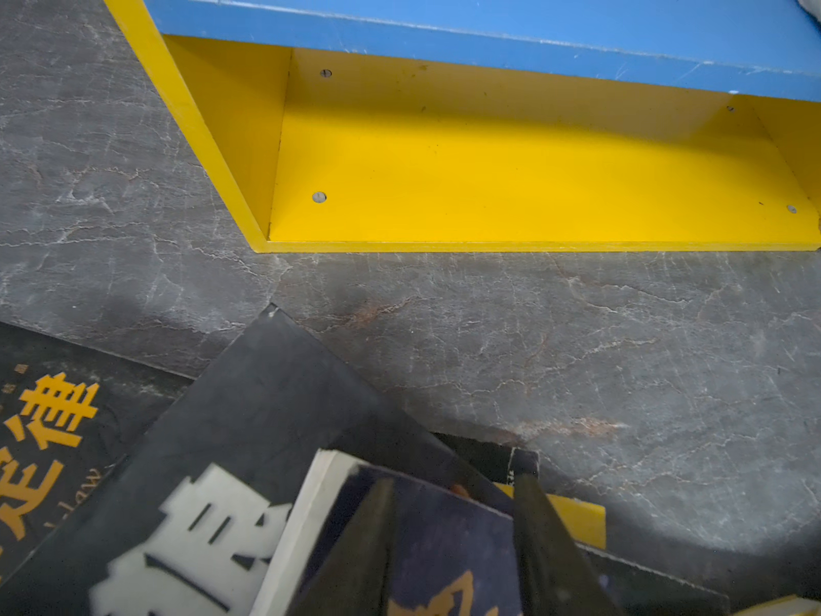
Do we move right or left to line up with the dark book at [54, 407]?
left

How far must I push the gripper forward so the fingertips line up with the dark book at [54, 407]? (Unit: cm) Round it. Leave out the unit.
6

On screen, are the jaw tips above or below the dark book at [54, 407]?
below

